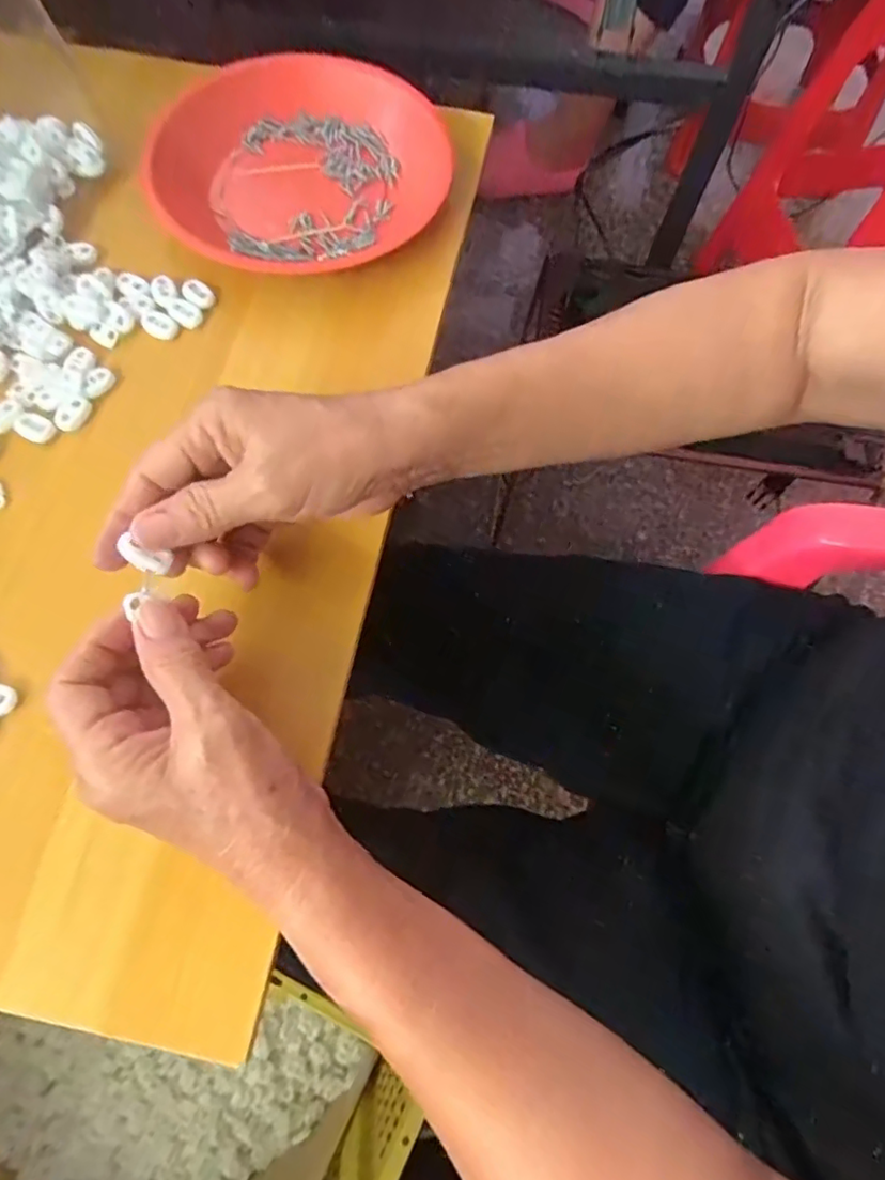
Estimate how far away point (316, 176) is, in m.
0.416
